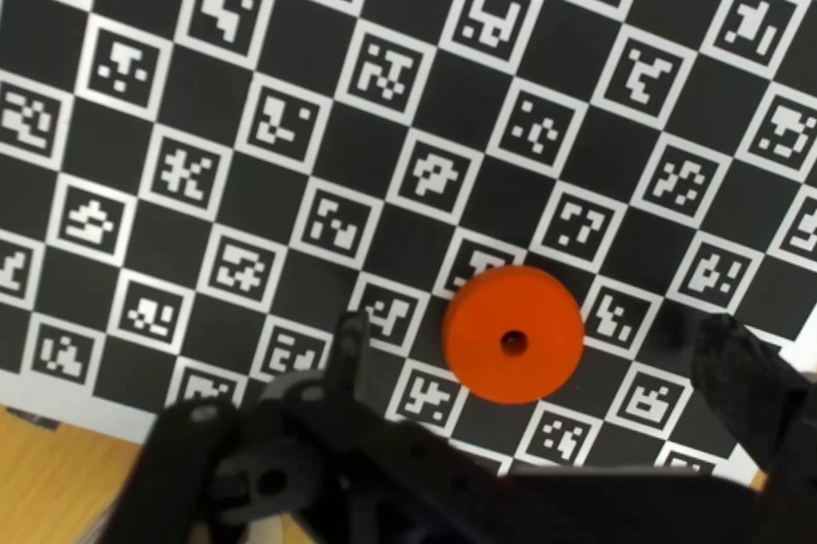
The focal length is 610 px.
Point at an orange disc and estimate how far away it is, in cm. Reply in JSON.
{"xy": [512, 379], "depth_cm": 15.9}
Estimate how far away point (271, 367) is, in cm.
16.9
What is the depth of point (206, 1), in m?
0.143
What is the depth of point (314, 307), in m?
0.164
